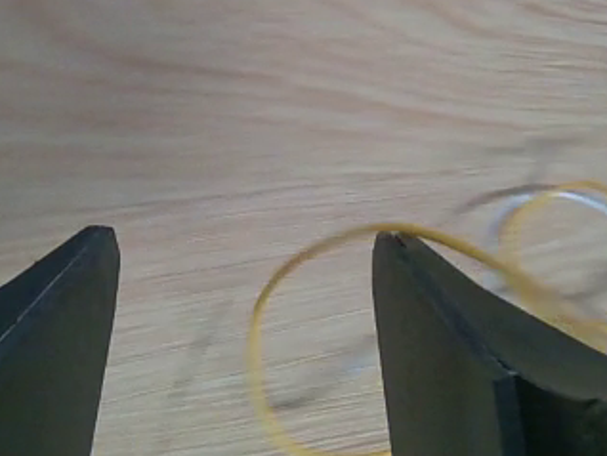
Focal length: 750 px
closer one? pixel (x=39, y=405) / pixel (x=529, y=212)

pixel (x=39, y=405)

what is distance of pixel (x=58, y=401) to the camera
(Unit: mm)

105 millimeters

Camera-to-pixel (x=418, y=281) range? (Unit: mm)

113 millimeters

Any idea how far pixel (x=529, y=212) is from pixel (x=504, y=126)? (Unit: mm)

28 millimeters

how far away is pixel (x=504, y=126) from the camera in this shot
(Unit: mm)

243 millimeters

